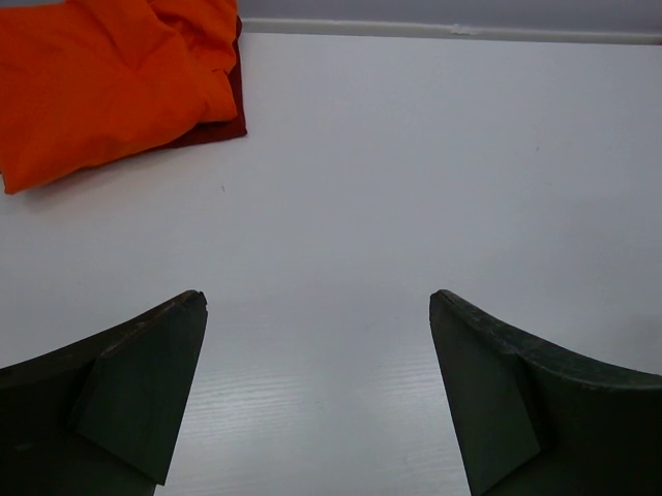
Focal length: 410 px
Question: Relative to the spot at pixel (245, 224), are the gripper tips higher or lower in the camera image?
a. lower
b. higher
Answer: a. lower

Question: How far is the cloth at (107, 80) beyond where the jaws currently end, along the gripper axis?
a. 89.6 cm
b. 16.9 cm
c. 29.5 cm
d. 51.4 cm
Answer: c. 29.5 cm

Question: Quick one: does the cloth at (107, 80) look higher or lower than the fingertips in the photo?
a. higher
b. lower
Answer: a. higher

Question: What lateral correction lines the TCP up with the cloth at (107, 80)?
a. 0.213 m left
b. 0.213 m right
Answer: a. 0.213 m left

